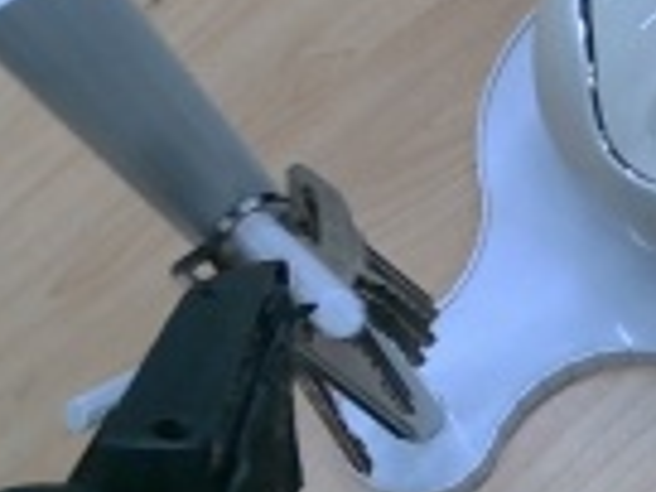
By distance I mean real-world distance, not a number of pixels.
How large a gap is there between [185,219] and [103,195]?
0.256 meters

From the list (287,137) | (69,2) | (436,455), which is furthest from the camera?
(287,137)

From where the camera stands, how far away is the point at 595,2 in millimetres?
299

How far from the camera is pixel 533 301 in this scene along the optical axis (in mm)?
355

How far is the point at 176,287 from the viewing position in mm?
408

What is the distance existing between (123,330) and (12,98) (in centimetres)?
12.5

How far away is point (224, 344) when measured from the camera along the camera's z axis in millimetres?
88

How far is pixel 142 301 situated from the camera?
1.342 feet

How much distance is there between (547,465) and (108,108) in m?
0.237

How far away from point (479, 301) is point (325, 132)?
101 mm

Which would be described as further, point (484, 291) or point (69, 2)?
point (484, 291)

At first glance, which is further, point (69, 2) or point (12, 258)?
point (12, 258)

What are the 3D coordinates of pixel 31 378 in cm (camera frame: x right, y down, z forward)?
(-11.3, 5.1, 40.9)

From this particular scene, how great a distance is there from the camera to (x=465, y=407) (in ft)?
1.137

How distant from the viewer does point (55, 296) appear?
41.9cm

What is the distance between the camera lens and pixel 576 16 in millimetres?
287

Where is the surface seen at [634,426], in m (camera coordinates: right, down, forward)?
(0.103, 0.061, 0.343)

